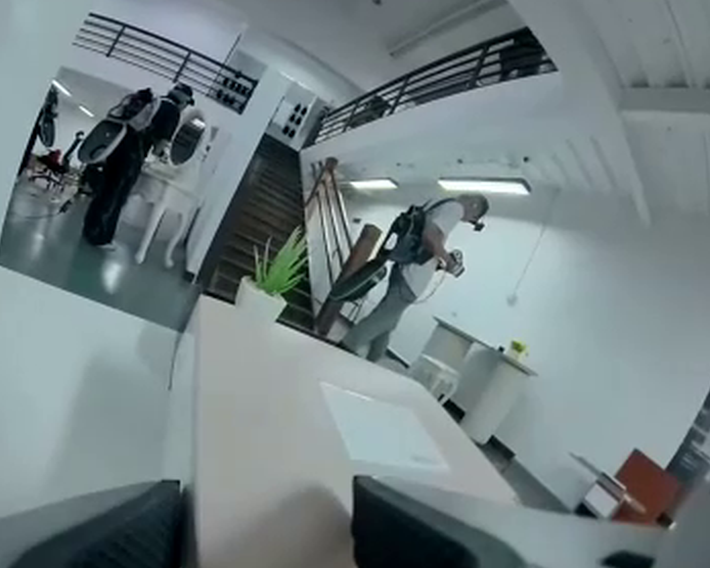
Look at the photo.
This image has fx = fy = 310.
distance from camera to pixel (316,468) - 0.1 metres
distance to pixel (324,123) minus distance to pixel (150,395) - 6.5 metres
pixel (514,146) camera distance - 3.0 metres
distance from camera to pixel (330,176) - 4.9 metres
